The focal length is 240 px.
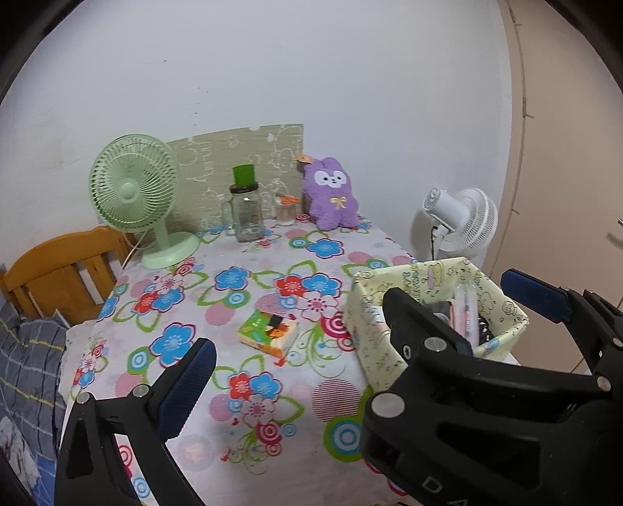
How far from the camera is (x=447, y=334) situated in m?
0.065

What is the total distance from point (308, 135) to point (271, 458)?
0.738 meters

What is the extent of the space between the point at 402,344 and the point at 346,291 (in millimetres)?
343

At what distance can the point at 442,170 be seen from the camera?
813 mm

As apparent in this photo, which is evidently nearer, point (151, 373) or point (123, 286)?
point (151, 373)

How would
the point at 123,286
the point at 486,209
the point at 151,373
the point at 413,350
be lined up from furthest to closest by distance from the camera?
the point at 486,209 → the point at 123,286 → the point at 151,373 → the point at 413,350

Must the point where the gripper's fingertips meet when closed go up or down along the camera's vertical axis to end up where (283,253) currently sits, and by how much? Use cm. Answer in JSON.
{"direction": "up", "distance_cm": 7.6}

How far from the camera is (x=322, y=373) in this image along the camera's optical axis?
0.287 metres

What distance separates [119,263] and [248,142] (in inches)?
22.72

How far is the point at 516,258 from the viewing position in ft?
3.023

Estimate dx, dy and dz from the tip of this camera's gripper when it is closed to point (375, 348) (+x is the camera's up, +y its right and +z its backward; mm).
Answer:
(-44, 63, -101)

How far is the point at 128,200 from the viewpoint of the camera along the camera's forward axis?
1.171 ft

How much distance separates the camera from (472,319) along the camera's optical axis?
0.823 feet

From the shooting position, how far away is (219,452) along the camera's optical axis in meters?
0.193

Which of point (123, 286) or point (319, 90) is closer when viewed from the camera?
point (123, 286)

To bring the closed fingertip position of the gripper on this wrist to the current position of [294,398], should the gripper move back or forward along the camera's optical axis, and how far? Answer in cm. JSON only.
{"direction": "forward", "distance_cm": 12.6}

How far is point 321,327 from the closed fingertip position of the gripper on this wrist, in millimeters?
228

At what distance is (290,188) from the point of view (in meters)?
0.699

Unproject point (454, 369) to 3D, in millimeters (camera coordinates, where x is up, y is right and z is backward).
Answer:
(-25, 36, -50)

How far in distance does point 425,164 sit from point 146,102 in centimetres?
96.5

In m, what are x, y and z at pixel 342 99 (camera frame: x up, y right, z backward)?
(0.522, 0.087, -0.584)

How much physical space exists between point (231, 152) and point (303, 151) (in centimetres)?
21.3

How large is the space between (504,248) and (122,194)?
5.093 ft

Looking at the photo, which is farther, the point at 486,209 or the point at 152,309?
the point at 486,209

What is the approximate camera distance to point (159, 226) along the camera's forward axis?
0.508 metres

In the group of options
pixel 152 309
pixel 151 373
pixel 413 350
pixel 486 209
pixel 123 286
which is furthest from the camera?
pixel 486 209

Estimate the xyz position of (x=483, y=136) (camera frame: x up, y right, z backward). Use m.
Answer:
(0.628, 0.781, -0.759)
